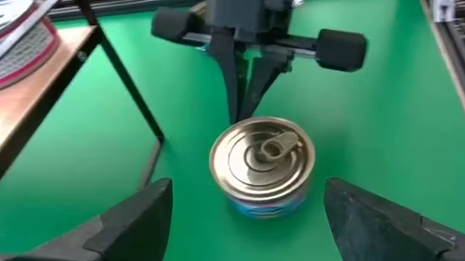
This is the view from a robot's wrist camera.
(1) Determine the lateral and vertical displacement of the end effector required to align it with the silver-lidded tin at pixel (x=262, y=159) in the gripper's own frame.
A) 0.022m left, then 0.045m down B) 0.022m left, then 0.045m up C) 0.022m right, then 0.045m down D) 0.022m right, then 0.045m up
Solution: C
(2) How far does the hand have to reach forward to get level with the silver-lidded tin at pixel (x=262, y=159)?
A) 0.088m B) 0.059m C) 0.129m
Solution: C
